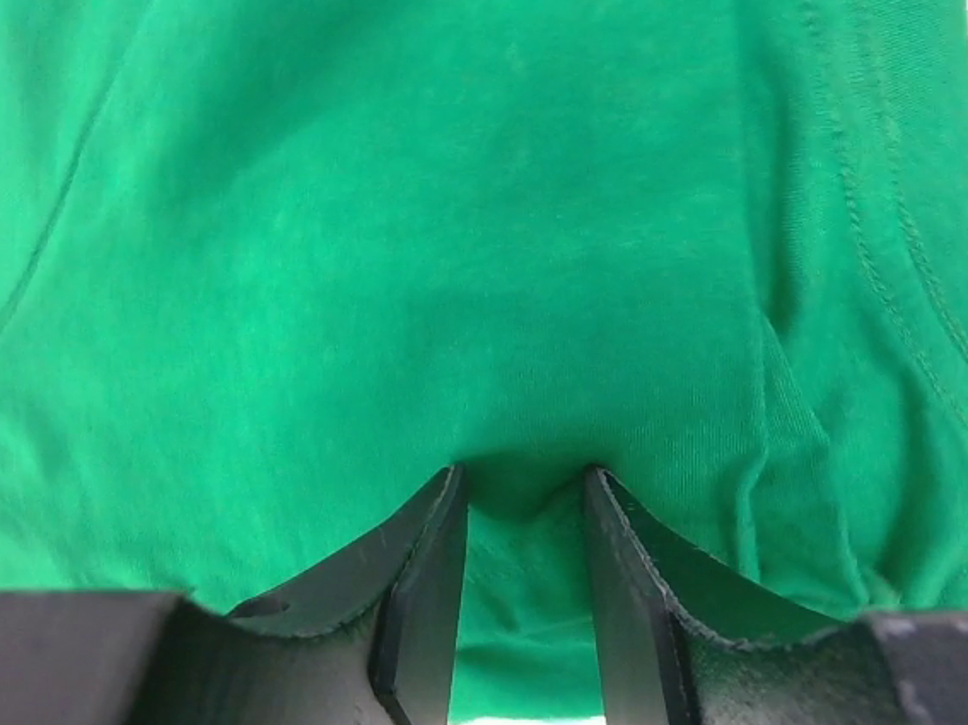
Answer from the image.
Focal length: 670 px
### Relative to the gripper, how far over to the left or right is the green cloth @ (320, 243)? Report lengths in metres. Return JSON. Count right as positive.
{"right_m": -0.039}

